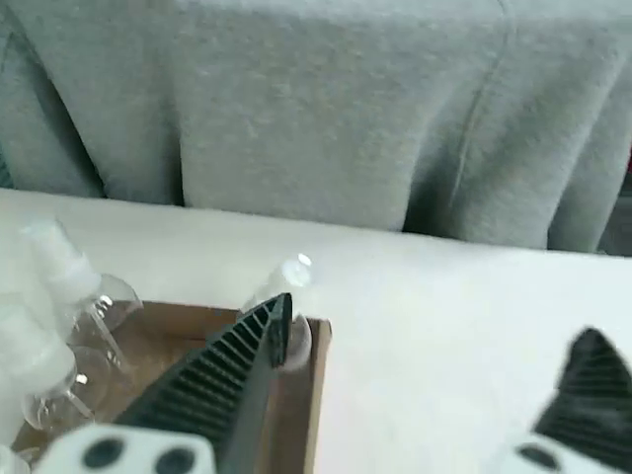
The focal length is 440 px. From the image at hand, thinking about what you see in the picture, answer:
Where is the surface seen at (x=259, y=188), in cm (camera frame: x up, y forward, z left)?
(3.9, 35.2, 5.2)

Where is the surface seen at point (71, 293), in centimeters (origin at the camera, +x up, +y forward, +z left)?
(-2.6, 20.7, 11.7)

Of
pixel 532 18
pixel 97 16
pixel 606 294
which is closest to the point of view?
pixel 532 18

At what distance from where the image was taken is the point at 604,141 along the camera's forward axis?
287mm

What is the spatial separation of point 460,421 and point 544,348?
0.081m

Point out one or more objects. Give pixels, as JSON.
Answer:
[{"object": "corner bottle", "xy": [297, 286]}]

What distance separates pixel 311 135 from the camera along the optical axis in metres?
0.298

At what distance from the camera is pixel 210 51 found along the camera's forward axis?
0.260 metres

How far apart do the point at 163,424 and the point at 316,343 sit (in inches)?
6.98

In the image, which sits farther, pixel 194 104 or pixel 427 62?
pixel 194 104

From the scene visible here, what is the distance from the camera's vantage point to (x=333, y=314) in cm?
31.8

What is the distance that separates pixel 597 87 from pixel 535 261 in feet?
0.472

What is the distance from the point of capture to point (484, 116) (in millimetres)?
278

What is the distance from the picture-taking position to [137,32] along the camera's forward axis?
0.873ft

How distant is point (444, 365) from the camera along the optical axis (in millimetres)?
297

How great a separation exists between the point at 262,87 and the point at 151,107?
10.3cm

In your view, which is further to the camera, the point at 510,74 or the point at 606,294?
the point at 606,294

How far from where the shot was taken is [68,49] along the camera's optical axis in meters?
0.301
